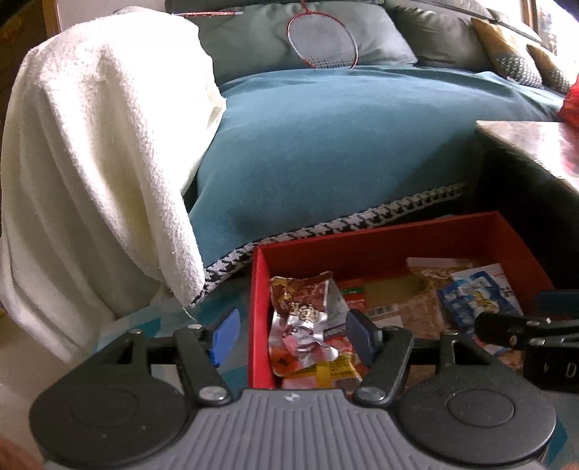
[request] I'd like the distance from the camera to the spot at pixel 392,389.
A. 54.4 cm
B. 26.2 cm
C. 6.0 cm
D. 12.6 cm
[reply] C. 6.0 cm
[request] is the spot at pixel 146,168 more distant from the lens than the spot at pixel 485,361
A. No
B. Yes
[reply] B. Yes
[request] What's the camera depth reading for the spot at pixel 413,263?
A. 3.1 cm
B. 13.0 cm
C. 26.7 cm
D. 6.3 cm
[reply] C. 26.7 cm
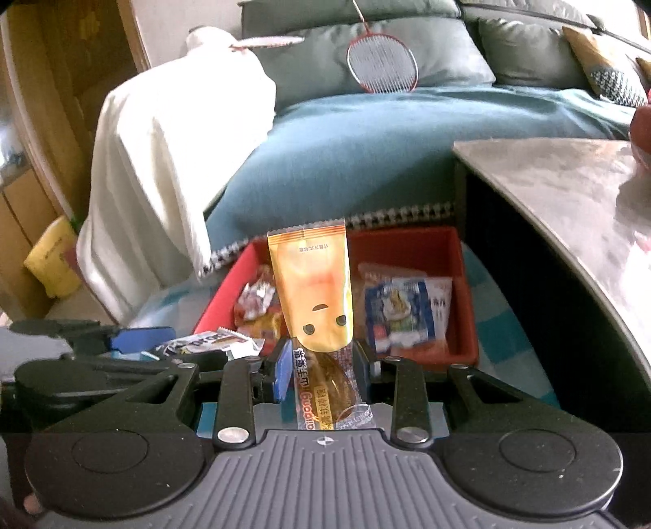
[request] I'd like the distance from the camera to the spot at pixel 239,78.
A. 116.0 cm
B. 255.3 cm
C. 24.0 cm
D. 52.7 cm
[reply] D. 52.7 cm
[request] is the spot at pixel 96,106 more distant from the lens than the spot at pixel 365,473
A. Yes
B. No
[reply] A. Yes
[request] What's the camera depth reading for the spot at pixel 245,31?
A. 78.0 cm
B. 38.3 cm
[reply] A. 78.0 cm
